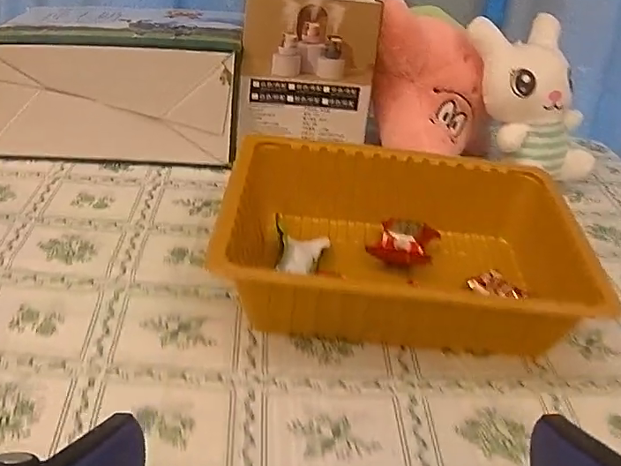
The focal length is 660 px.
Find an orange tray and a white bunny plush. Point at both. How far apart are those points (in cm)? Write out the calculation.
Orange tray: pixel (499, 216), depth: about 58.7 cm
White bunny plush: pixel (524, 77), depth: about 64.6 cm
Offset across the image: about 15.7 cm
Depth offset = 64.6 - 58.7 = 5.9 cm
Straight-line distance = sqrt(offset across the image^2 + depth offset^2) = sqrt(15.7^2 + 5.9^2) = 16.8 cm
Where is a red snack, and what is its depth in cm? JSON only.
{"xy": [407, 240], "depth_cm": 51.5}
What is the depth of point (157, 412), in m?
0.38
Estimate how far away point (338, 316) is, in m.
0.43
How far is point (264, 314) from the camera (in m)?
0.44
